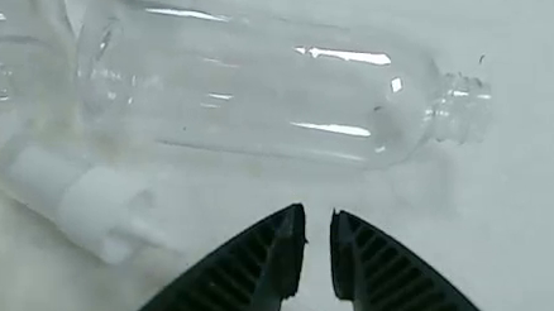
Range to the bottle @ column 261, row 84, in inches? 8.0 inches
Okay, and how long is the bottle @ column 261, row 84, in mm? 145 millimetres
